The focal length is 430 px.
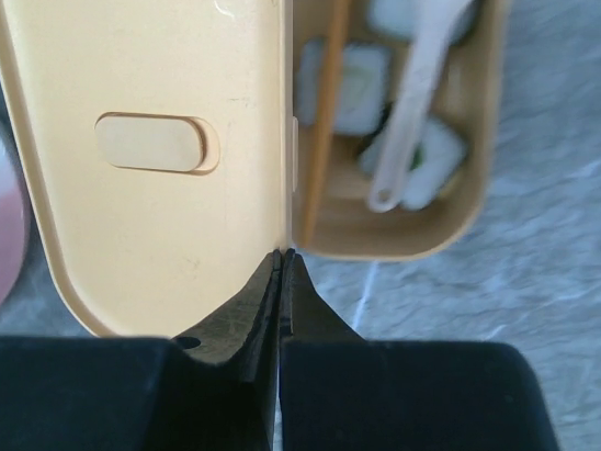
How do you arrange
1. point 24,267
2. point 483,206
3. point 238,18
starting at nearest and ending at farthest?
point 238,18 → point 483,206 → point 24,267

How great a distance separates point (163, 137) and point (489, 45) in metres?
0.131

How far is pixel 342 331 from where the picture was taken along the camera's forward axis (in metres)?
0.083

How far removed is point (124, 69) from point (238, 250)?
69 mm

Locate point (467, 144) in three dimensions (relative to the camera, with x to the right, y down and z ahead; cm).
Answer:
(7.7, -3.8, 19.8)

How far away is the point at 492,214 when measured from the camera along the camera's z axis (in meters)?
0.235

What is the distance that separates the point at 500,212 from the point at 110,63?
20.1cm

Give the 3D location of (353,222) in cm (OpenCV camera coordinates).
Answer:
(2.9, -0.2, 23.4)

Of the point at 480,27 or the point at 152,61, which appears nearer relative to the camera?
the point at 152,61

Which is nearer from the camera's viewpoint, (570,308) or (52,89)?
(52,89)

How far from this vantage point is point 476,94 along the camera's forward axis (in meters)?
0.186

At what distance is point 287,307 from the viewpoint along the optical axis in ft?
0.315

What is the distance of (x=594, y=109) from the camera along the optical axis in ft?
0.693

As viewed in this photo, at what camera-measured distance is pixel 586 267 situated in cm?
24.0

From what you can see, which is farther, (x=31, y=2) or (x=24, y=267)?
(x=24, y=267)

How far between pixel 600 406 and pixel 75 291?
0.306m

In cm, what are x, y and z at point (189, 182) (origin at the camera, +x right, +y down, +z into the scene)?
(-3.7, -1.4, 14.5)

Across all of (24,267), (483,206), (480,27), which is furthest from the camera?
(24,267)

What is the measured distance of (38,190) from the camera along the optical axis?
0.158m

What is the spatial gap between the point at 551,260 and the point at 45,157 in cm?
25.1

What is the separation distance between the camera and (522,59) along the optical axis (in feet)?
0.679

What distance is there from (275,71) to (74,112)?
7.2cm

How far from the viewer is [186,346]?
7.3 centimetres
